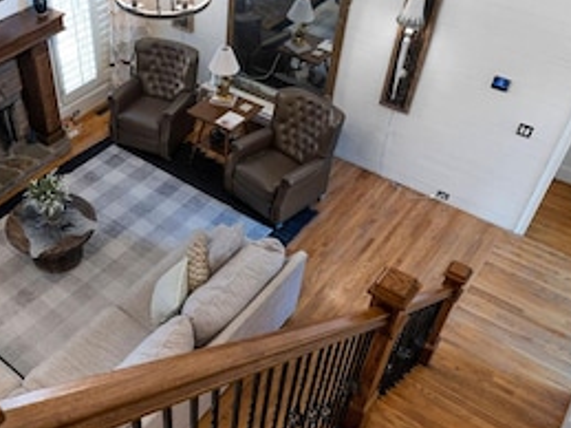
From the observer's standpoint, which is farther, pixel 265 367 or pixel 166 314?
pixel 166 314

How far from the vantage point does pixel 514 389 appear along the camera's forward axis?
475cm

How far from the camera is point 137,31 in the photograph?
24.4ft

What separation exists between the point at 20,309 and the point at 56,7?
3225 millimetres

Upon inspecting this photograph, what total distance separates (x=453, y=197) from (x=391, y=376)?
331 cm

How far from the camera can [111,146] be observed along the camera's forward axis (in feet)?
22.6

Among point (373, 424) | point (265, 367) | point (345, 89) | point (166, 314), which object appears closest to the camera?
point (265, 367)

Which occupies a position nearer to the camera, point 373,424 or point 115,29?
point 373,424

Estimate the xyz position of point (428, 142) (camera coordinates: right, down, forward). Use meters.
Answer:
(1.27, -0.65, 6.36)

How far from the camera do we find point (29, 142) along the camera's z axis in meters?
6.66

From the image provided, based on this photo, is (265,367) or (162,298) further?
(162,298)

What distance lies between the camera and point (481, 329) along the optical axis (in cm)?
549

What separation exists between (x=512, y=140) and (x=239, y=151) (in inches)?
92.5

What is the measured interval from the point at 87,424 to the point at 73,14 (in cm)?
656

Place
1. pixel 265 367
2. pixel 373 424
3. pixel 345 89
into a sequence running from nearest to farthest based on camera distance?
1. pixel 265 367
2. pixel 373 424
3. pixel 345 89

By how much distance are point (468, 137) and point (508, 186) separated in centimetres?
56

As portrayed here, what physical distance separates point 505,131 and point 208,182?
2737 millimetres

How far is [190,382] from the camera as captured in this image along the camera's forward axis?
123 cm

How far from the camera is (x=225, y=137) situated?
6.78 metres

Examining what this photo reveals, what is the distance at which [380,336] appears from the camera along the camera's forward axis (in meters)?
2.74

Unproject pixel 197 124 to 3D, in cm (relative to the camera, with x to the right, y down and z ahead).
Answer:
(-100, -97, 706)

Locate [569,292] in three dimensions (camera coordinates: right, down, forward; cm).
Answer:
(233, 67, 593)

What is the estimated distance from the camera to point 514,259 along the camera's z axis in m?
6.17
